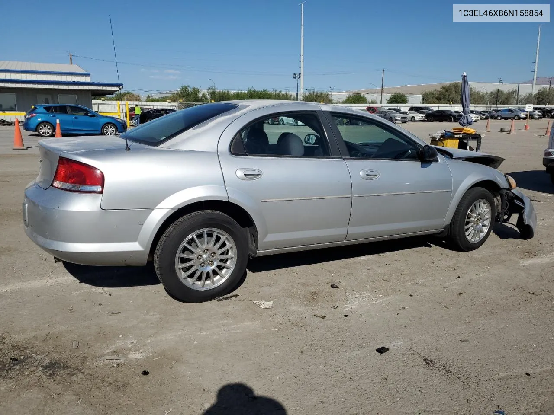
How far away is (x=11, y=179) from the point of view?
914 cm

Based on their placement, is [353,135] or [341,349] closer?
[341,349]

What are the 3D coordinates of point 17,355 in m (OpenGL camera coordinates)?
(-1.68, -0.96, -2.97)

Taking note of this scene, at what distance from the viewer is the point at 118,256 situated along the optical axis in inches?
136

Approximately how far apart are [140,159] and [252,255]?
128 cm

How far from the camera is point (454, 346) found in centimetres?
328

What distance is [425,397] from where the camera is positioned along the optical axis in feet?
8.84

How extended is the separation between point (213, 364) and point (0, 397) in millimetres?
1202

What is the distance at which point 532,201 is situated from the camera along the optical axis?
8.19m

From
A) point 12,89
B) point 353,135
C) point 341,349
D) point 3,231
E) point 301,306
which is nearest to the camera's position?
point 341,349

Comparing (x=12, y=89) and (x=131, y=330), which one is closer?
(x=131, y=330)

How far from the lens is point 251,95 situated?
5212 centimetres

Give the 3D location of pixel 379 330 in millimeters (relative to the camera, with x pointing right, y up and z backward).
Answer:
(774, -931, -3482)

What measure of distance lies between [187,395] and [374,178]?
264 cm

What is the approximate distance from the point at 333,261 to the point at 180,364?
2.39m

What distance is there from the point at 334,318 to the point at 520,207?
3.24 meters

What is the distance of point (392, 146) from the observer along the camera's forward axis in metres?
4.71

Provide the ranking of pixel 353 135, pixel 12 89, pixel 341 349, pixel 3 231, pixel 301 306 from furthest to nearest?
pixel 12 89 → pixel 3 231 → pixel 353 135 → pixel 301 306 → pixel 341 349

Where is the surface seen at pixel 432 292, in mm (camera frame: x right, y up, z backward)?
(1424, -779, -4215)

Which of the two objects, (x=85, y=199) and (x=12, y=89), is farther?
(x=12, y=89)

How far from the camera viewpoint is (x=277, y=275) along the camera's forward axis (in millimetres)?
4531

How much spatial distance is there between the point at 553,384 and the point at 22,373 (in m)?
3.25

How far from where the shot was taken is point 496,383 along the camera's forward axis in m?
2.86
